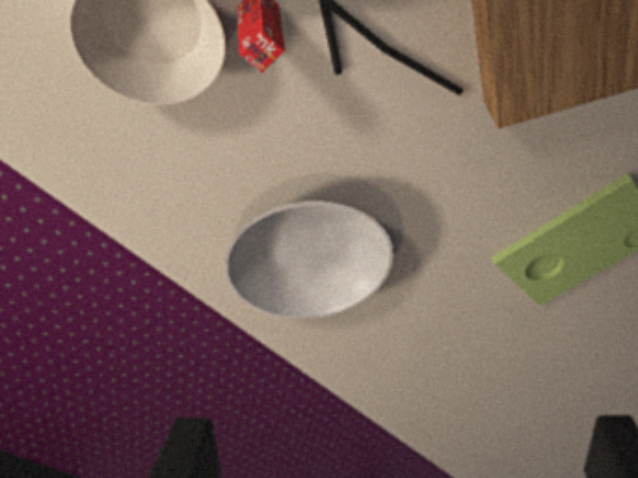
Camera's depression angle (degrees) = 45
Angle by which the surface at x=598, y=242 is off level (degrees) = 0
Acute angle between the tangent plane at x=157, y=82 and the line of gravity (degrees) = 28
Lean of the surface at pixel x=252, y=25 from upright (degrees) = 0
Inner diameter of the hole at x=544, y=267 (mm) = 40
